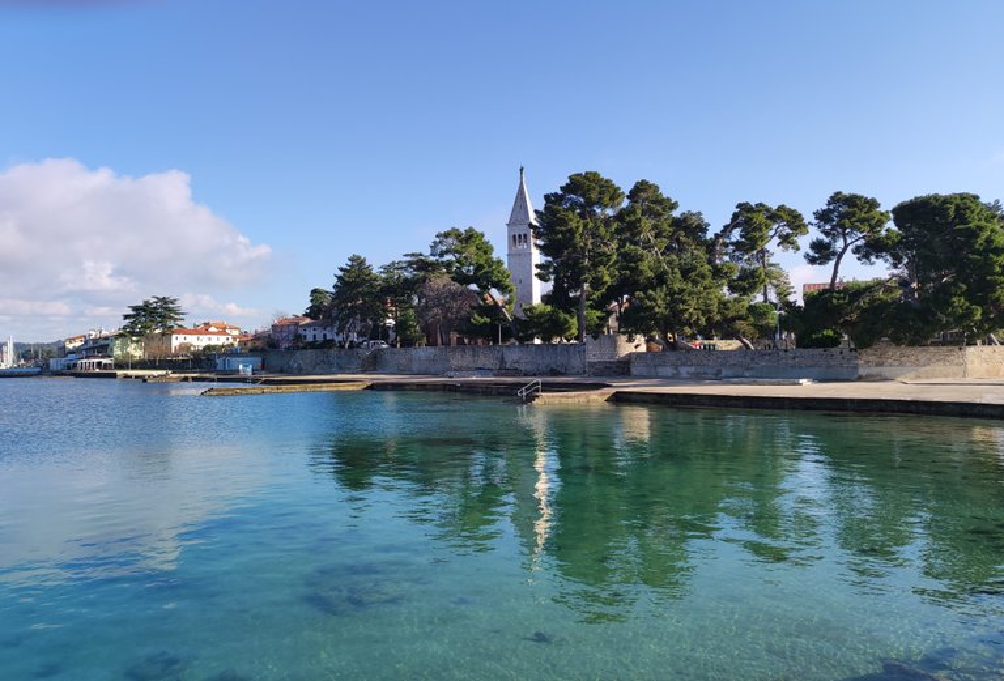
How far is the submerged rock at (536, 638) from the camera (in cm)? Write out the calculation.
Edges: (524, 637), (552, 642)
Physical size ≈ 28.5 cm
Apparent size = √((552 - 524)² + (642 - 637)²) = 28 px
Focal length ≈ 680 px
Distance = focal length × physical size / apparent size = 680 × 28.5 / 28 = 692.1 cm
